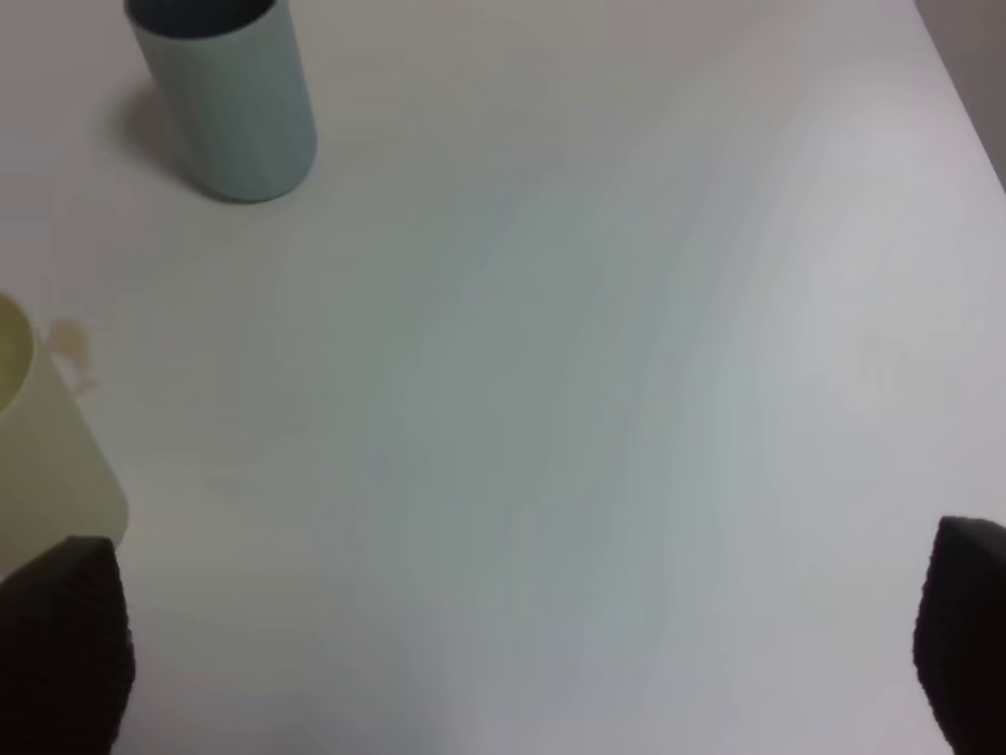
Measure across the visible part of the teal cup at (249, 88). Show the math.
True size: about 6.2 cm
Edges: (167, 107), (304, 77)
Size in pixels = sqrt((304 - 167)^2 + (107 - 77)^2) = 140 px
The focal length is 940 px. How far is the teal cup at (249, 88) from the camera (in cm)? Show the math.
Depth = focal length * true size / size in pixels = 940 * 6.2 / 140 = 41.6 cm
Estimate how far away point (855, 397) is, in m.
0.396
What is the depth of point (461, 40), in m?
0.552
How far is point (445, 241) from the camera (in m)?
0.455
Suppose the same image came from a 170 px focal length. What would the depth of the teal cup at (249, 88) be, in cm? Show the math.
Depth = focal length * true size / size in pixels = 170 * 6.2 / 140 = 7.5 cm
